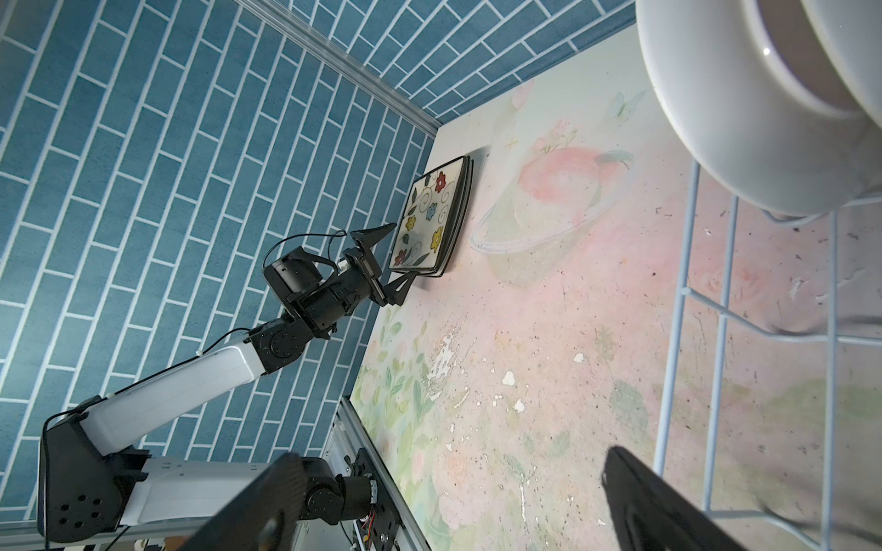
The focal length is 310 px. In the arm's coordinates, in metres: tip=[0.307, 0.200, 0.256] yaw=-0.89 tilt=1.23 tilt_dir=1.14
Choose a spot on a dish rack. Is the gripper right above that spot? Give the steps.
Dish rack: pixel (773, 519)
Where the gripper would land: (711, 479)
Gap right in the image ≈ 0.026 m
Gap up in the image ≈ -0.021 m
Image right, in the arm's axes = (cos(yaw), sin(yaw)) = (cos(-0.89), sin(-0.89)) = (0.629, -0.777)
Image up, in the arm's axes = (-sin(yaw), cos(yaw)) = (0.777, 0.629)
Move = gap right × image right + gap up × image up = 0.026 × (0.629, -0.777) + (-0.021) × (0.777, 0.629) = (0.000, -0.033) m
New position = tip + move = (0.307, 0.200) + (0.000, -0.033) = (0.307, 0.167) m
Distance to move = √(0.000² + (-0.033)²) = 0.033 m
Lined up (within 0.02 m)? 0.033 ≥ 0.02, so no
